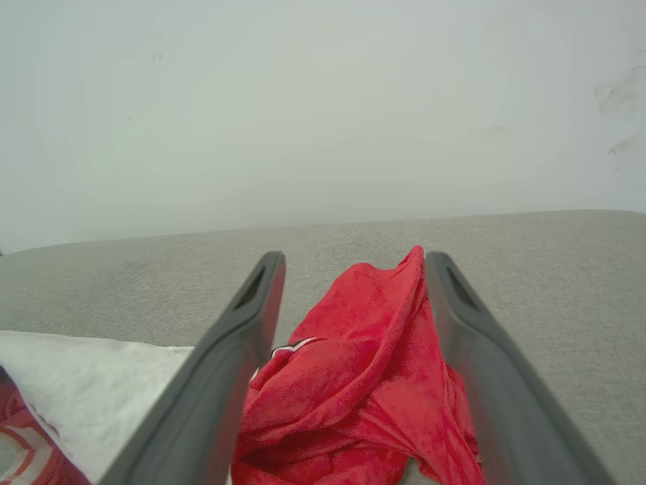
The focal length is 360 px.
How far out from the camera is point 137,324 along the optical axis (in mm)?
382

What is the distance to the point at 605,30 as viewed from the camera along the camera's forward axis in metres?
0.465

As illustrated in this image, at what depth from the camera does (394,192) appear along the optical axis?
25.92 inches

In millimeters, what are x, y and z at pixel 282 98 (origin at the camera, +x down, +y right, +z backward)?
(-246, -69, -607)

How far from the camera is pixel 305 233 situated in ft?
1.648

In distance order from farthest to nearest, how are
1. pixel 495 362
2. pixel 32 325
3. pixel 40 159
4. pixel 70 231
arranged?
pixel 70 231
pixel 40 159
pixel 32 325
pixel 495 362

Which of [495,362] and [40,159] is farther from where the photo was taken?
[40,159]

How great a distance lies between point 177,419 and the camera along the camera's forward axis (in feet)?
0.208

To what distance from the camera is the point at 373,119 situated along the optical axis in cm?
59.7

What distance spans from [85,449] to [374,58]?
1.884 feet

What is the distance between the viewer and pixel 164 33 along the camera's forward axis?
58.9cm

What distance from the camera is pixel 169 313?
1.268 ft

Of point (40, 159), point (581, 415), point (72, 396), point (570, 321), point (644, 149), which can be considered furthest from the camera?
point (40, 159)

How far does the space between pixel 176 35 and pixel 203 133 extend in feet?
0.521

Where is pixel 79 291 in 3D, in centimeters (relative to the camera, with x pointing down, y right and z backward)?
(6.2, -30.7, -46.3)

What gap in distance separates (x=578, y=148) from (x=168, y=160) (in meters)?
0.746

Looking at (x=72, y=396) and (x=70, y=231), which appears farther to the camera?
(x=70, y=231)

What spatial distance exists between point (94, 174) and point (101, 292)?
0.425 m

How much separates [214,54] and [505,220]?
1.715 ft

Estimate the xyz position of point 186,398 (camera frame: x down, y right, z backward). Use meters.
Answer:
(0.029, -0.025, -0.067)

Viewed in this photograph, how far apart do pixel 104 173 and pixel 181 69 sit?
29.7cm

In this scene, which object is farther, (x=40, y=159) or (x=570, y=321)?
(x=40, y=159)

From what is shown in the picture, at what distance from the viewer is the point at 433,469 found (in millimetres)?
208
